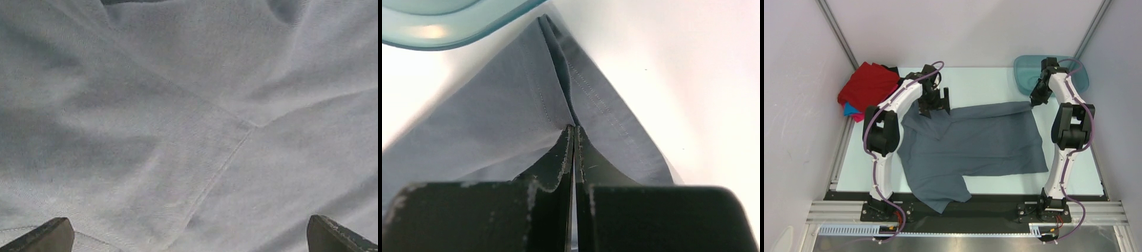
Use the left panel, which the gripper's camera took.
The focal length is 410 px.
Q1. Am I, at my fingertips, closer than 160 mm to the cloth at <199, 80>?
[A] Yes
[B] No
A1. A

